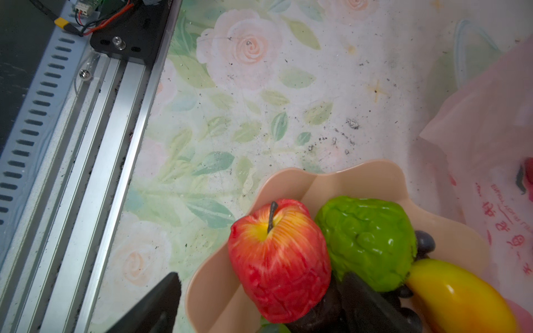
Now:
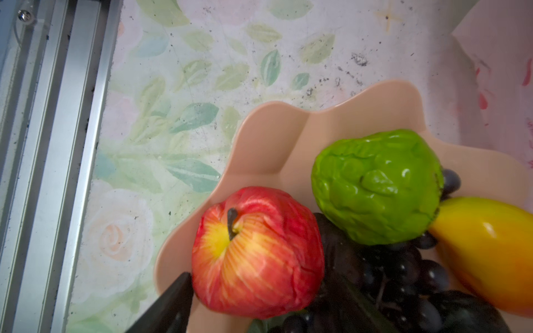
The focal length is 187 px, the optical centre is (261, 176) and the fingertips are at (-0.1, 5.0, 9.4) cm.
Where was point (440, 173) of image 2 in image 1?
[414, 242]
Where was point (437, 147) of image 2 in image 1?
[417, 213]
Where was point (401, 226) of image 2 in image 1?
[380, 280]
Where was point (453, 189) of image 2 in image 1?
[429, 250]
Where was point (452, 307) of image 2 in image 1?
out of view
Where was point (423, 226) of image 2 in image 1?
[396, 283]
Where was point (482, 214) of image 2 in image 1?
[445, 277]
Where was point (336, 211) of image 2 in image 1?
[332, 255]
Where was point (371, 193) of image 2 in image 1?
[362, 249]
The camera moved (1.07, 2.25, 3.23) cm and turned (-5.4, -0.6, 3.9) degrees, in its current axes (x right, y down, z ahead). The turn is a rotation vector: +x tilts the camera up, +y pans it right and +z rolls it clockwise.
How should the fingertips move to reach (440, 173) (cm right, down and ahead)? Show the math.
Match in image 1: (414, 242)
Lens distortion: small, but non-square pixels can throw off triangulation
Estimated depth ≈ 10.0 cm
Right of the camera = (x - centre x) * depth / focal length = (440 - 261) * 10.0 / 187 = 9.6 cm
Down from the camera = (y - centre y) * depth / focal length = (173 - 176) * 10.0 / 187 = -0.2 cm
Offset = (right, down, depth) - fingertips = (9.6, -0.2, 10.0) - (-0.1, 5.0, 9.4) = (9.7, -5.2, 0.6) cm
Between the fingers? no
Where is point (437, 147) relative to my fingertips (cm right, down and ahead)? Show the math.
Match in image 1: (417, 213)
Lens distortion: small, but non-square pixels can throw off triangulation
Estimated depth ≈ 13.8 cm
Right of the camera ≈ 13.1 cm
Down from the camera ≈ -2.0 cm
Offset = (right, down, depth) - fingertips = (13.1, -2.0, 13.8) - (-0.1, 5.0, 9.4) = (13.2, -7.0, 4.4) cm
Between the fingers? no
